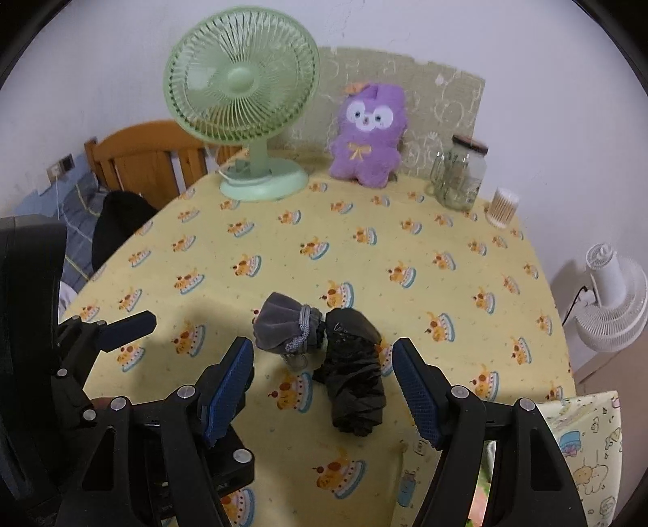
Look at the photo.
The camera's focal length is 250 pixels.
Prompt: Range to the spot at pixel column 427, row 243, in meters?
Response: 0.343m

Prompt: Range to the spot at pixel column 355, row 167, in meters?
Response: 0.431m

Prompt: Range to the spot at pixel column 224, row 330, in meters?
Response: 0.231m

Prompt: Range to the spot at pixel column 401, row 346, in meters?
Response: 0.105m

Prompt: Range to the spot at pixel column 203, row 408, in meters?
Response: 0.066m

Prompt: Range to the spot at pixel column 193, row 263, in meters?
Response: 0.292m

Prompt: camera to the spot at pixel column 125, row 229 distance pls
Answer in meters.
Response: 0.602m

